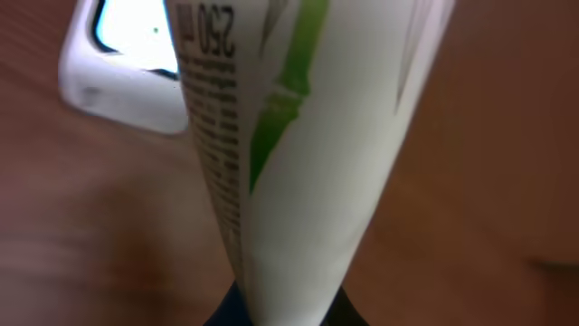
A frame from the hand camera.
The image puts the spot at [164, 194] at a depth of 0.258 m.
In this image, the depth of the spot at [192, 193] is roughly 0.269 m.
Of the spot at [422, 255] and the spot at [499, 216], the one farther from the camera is the spot at [499, 216].
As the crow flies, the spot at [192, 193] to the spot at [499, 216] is 0.507 m.
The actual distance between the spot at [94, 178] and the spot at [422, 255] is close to 0.388 m.
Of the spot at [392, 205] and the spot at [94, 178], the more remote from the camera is the spot at [392, 205].
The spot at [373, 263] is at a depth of 0.350 m.
